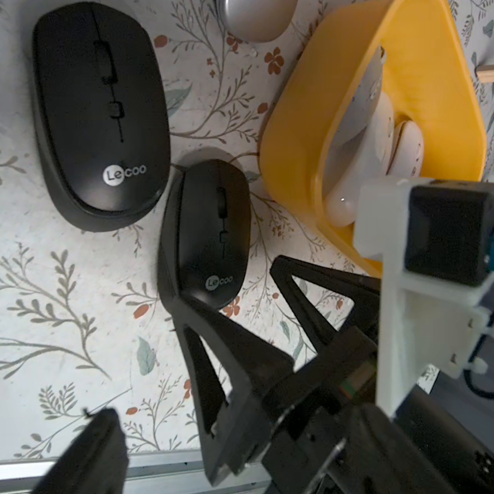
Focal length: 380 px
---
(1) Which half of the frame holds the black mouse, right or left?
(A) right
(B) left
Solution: B
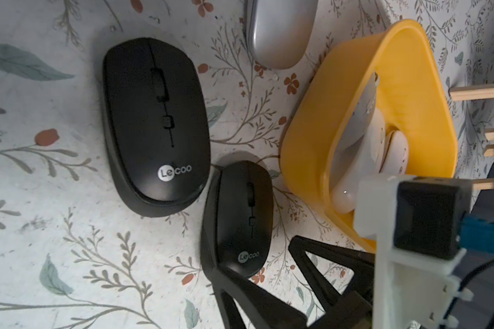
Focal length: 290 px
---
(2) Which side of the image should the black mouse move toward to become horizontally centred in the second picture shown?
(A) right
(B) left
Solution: A
